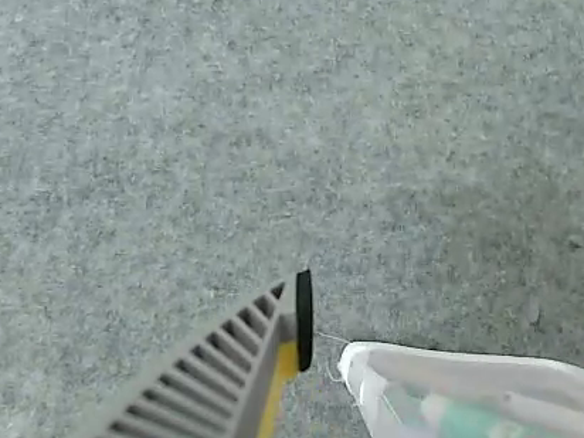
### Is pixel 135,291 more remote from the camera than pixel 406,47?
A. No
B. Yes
A

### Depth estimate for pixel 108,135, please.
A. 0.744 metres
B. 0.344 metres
B

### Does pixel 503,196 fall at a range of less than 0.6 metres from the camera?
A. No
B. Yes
B

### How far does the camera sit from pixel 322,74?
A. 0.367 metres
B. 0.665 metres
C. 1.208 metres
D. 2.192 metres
A

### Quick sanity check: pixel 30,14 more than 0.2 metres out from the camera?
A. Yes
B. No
A

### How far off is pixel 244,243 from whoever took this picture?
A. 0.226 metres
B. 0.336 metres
B

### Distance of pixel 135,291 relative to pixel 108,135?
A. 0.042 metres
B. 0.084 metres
B

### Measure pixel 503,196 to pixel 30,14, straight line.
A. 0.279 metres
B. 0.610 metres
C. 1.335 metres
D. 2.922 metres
A

